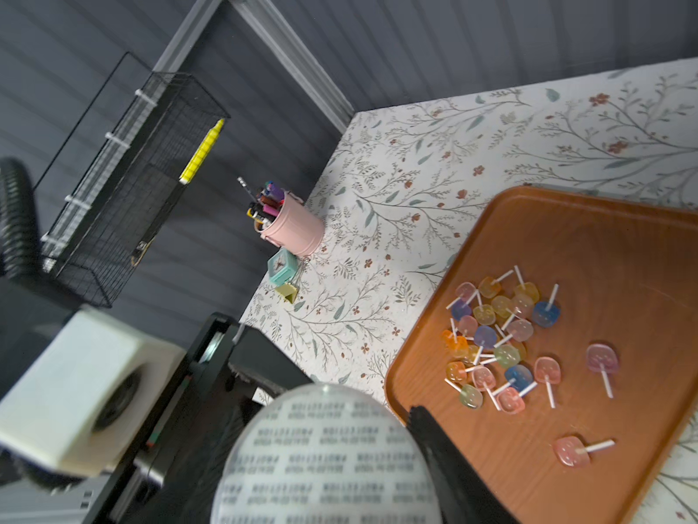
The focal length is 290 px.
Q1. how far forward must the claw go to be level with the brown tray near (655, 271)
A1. around 16.4 cm

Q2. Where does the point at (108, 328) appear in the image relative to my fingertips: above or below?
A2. above

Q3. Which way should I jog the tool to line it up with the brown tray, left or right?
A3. right

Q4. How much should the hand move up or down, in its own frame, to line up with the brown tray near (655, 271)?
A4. down 3.7 cm

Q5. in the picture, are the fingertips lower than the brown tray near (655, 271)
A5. yes

